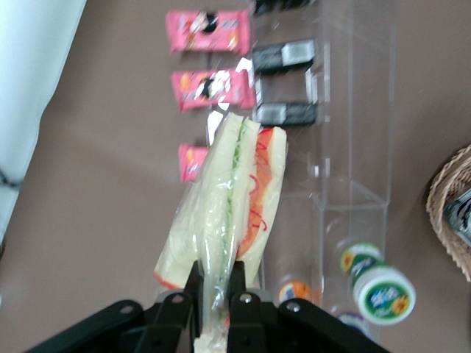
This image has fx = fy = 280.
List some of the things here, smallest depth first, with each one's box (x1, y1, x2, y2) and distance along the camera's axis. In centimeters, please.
- white green bottle: [340, 243, 416, 325]; 28.0 cm
- pink snack packet: [166, 10, 250, 55]; 39.9 cm
- wicker basket: [426, 145, 471, 282]; 41.0 cm
- pink snack packet: [171, 68, 255, 112]; 42.0 cm
- pink snack packet: [179, 144, 208, 182]; 44.2 cm
- clear plastic organizer: [169, 0, 397, 315]; 49.7 cm

